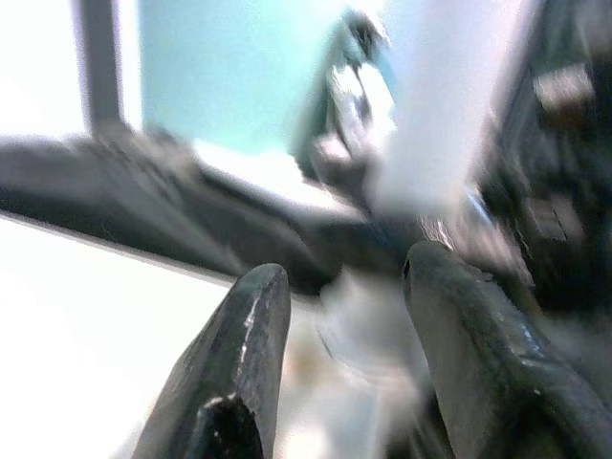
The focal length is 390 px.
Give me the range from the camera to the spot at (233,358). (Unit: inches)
~2.4 in
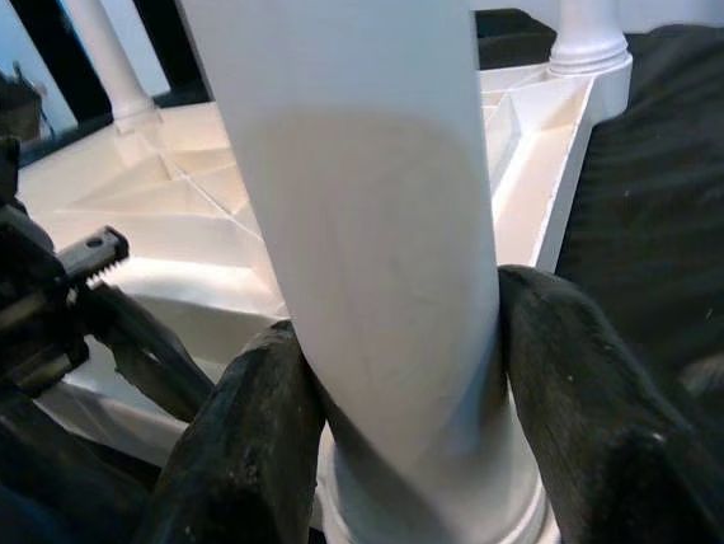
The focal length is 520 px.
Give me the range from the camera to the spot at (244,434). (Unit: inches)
~2.5 in
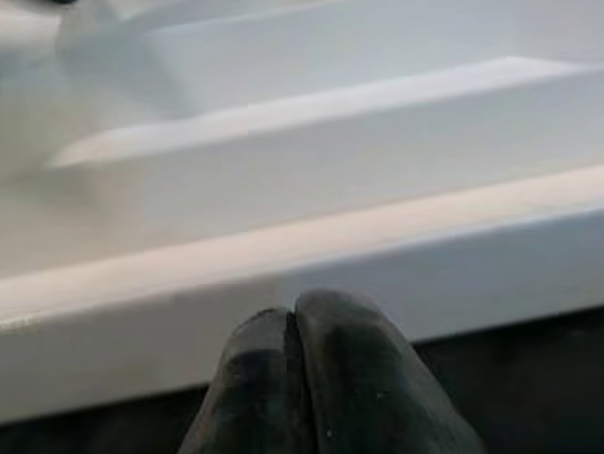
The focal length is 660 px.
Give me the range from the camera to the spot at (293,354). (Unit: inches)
~3.1 in
